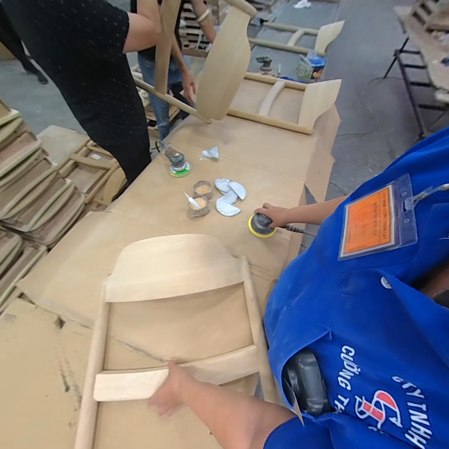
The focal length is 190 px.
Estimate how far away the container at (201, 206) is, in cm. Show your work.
Edge pixels: (198, 195), (198, 217)
Real size: about 9.5 cm
Apparent size = 217 - 195 = 22 px
Distance = focal length * real size / apparent size = 190 * 9.5 / 22 = 82.0 cm
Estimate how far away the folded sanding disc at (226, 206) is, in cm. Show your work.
Edge pixels: (216, 200), (237, 214)
Real size: about 11.1 cm
Apparent size = sqrt((237 - 216)^2 + (214 - 200)^2) = 25 px
Distance = focal length * real size / apparent size = 190 * 11.1 / 25 = 84.4 cm
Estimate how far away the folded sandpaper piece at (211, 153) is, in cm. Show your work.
Edge pixels: (201, 153), (218, 153)
Real size: about 8.9 cm
Apparent size = 218 - 201 = 17 px
Distance = focal length * real size / apparent size = 190 * 8.9 / 17 = 99.5 cm
